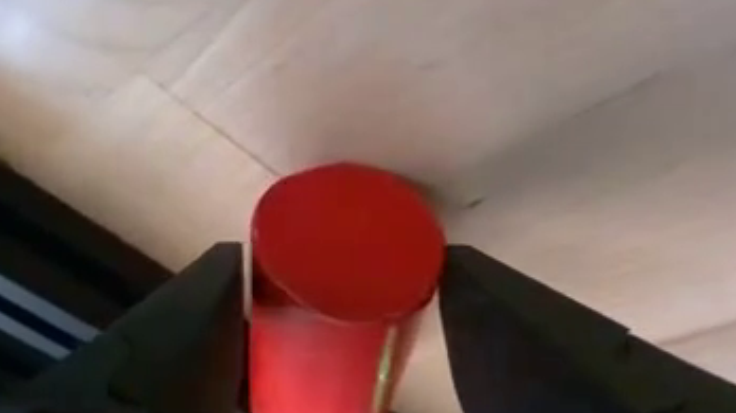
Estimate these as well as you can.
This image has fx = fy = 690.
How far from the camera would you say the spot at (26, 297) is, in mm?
119mm.

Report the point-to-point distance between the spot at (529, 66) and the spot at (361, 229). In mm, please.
33mm.

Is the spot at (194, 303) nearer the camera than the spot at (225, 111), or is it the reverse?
The spot at (194, 303).

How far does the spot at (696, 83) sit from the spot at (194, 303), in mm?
73mm.

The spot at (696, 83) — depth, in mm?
99mm.

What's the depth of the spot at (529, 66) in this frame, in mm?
98mm.

